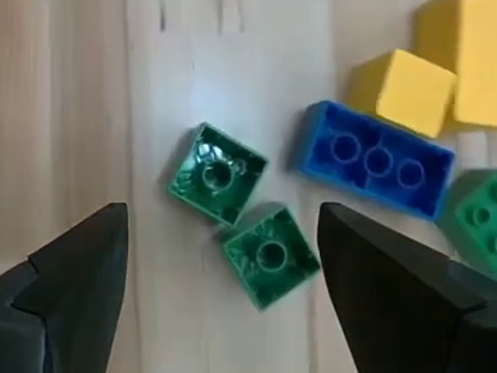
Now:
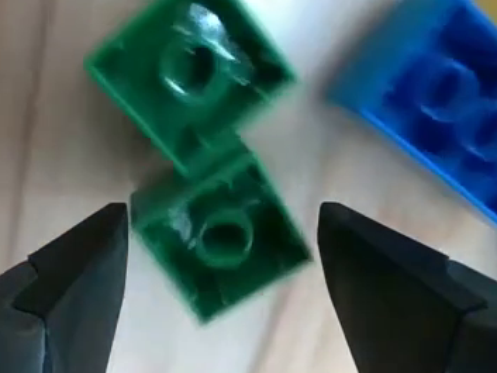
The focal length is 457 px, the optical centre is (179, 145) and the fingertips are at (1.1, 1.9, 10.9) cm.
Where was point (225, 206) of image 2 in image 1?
[266, 239]
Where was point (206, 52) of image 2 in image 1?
[221, 165]
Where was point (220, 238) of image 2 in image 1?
[268, 257]
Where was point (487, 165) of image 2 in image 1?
[390, 181]
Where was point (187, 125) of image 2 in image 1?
[226, 205]
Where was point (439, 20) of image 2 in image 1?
[324, 116]
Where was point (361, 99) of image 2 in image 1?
[304, 164]
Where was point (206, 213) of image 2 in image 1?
[257, 245]
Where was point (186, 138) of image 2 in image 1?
[229, 211]
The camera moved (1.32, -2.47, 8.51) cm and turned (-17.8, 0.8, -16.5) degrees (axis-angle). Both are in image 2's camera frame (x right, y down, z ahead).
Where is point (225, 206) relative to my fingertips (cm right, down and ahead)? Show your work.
Match in image 1: (266, 239)
Lens distortion: small
With the camera's turn undone = (266, 239) rotated by (17.8, -0.8, 16.5) degrees = (248, 117)
Shift in y = 117 - 206 = -89 px
Pixels from centre = 117 - 145 = -28 px
Depth = (focal length * move down - pixels from centre * move ahead) / shift = (457 * (-2.47) - (-28) * 8.51) / (-89) = (-1128.79 - (-238.28)) / (-89) = -890.51 / (-89) = 10.0 cm
Right of the camera = (x - centre x) * depth / focal length = (225 - 179) * 10.0 / 457 = 1.0 cm
Down from the camera = (y - centre y) * depth / focal length = (206 - 145) * 10.0 / 457 = 1.3 cm
Offset = (right, down, depth) - fingertips = (1.0, 1.3, 10.0) - (1.1, 1.9, 10.9) = (-0.1, -0.6, -0.9) cm
If I closed now, would that point be between the fingertips? yes
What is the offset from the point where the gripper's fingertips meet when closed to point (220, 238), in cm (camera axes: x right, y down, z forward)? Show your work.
Match in image 1: (268, 257)
Lens distortion: small
With the camera's turn undone = (268, 257) rotated by (17.8, -0.8, 16.5) degrees = (244, 134)
Shift in y = 134 - 238 = -104 px
Pixels from centre = 134 - 145 = -11 px
Depth = (focal length * move down - pixels from centre * move ahead) / shift = (457 * (-2.47) - (-11) * 8.51) / (-104) = (-1128.79 - (-93.61)) / (-104) = -1035.18 / (-104) = 10.0 cm
Right of the camera = (x - centre x) * depth / focal length = (220 - 179) * 10.0 / 457 = 0.9 cm
Down from the camera = (y - centre y) * depth / focal length = (238 - 145) * 10.0 / 457 = 2.0 cm
Offset = (right, down, depth) - fingertips = (0.9, 2.0, 10.0) - (1.1, 1.9, 10.9) = (-0.2, 0.1, -0.9) cm
If I closed now, would that point be between the fingertips? yes
